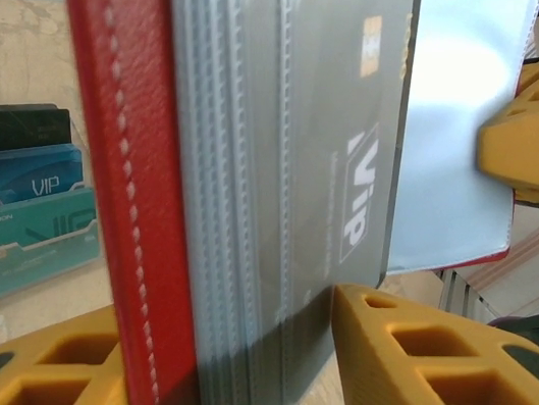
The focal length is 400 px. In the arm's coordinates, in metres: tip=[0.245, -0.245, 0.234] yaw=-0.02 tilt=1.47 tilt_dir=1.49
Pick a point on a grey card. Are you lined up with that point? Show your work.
Grey card: pixel (349, 150)
Spot straight below the gripper: (252, 302)
Gap right in the image ≈ -0.002 m
Gap up in the image ≈ 0.011 m
Image right, in the arm's axes = (cos(yaw), sin(yaw)) = (cos(-0.02), sin(-0.02)) = (1.000, -0.020)
Image up, in the arm's axes = (-sin(yaw), cos(yaw)) = (0.020, 1.000)
Move = gap right * image right + gap up * image up = -0.002 * (1.000, -0.020) + 0.011 * (0.020, 1.000) = (-0.002, 0.011) m
Target = tip + move = (0.245, -0.245) + (-0.002, 0.011) = (0.243, -0.234) m
Length of the move = sqrt((-0.002)^2 + 0.011^2) = 0.011 m
Lined up (within 0.02 m)? 0.011 < 0.02, so yes
